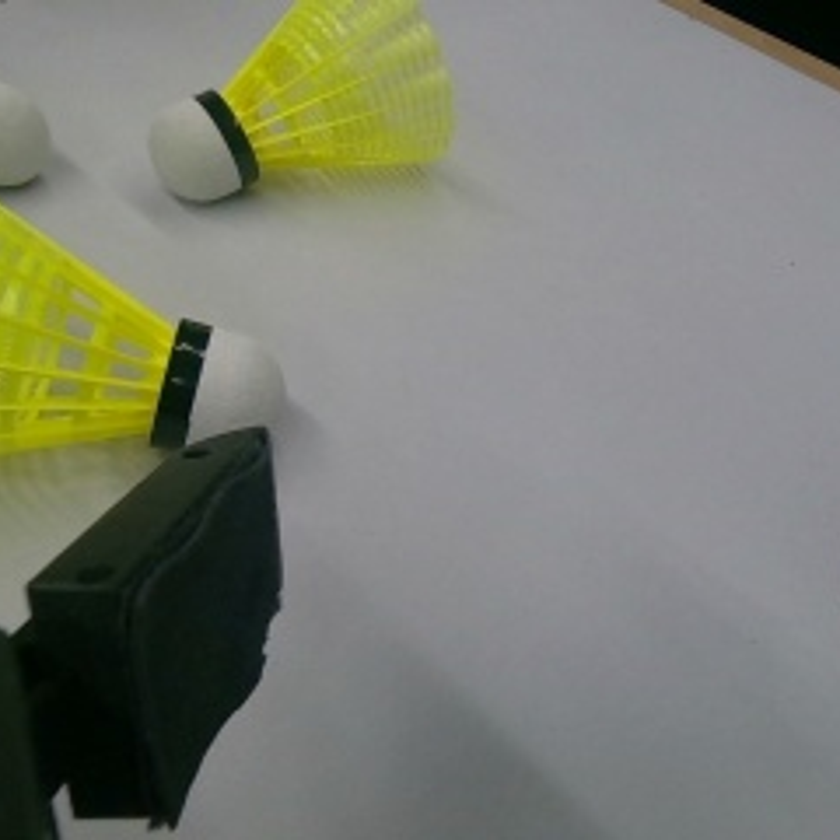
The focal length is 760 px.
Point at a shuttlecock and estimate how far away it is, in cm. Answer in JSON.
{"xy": [337, 99], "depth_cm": 21.4}
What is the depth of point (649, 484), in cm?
17.8
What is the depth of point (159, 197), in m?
0.215
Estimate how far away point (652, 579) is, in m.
0.161
